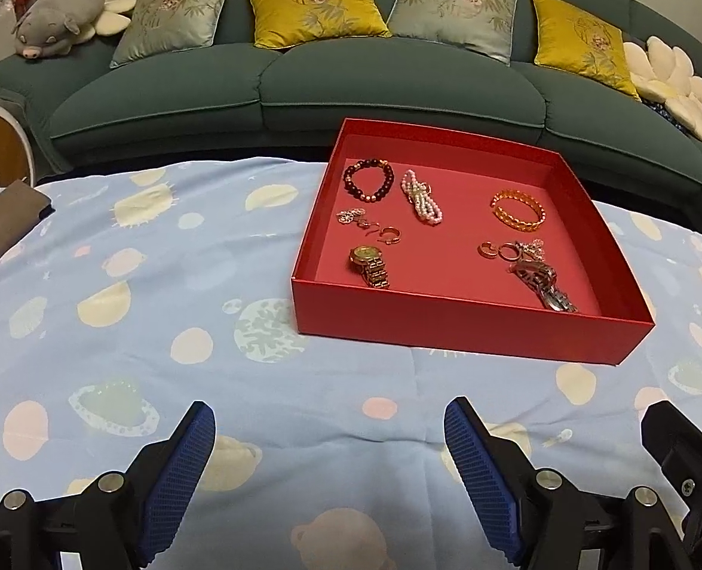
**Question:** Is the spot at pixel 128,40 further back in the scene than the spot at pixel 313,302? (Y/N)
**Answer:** Y

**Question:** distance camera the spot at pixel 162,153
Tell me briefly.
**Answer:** Depth: 35.4 inches.

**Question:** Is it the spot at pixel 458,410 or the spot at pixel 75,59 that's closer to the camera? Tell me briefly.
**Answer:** The closer one is the spot at pixel 458,410.

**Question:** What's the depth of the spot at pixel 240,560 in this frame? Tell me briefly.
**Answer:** Estimated at 5.3 inches.

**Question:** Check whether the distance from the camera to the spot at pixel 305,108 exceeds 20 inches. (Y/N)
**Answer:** Y

